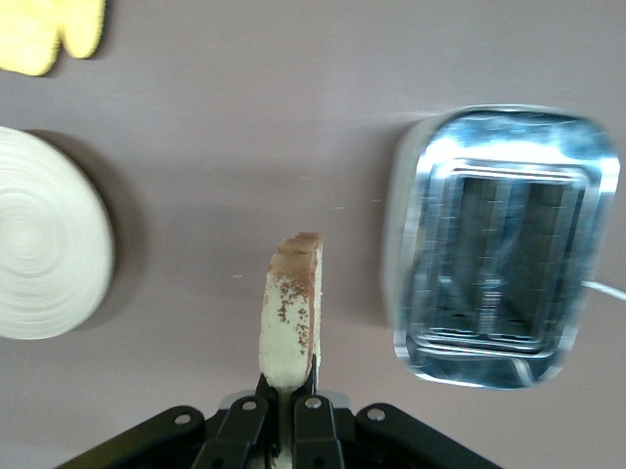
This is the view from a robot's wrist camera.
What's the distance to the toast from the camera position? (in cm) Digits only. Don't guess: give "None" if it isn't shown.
14.4
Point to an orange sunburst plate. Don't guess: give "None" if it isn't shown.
None
